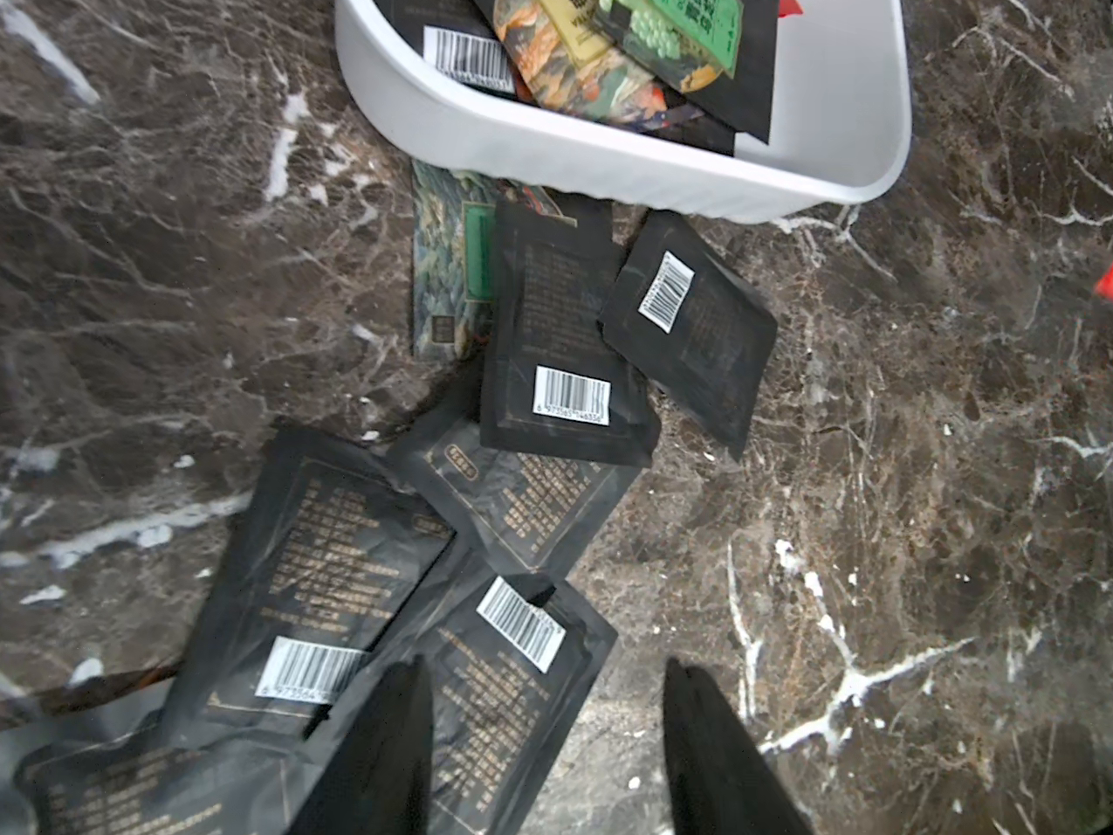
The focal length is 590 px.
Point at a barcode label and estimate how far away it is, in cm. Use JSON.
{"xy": [509, 612], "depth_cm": 21.4}
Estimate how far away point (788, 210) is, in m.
0.266
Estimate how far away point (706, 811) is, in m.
0.075
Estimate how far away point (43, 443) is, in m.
0.164
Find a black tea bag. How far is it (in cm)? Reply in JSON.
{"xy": [690, 321], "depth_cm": 25.9}
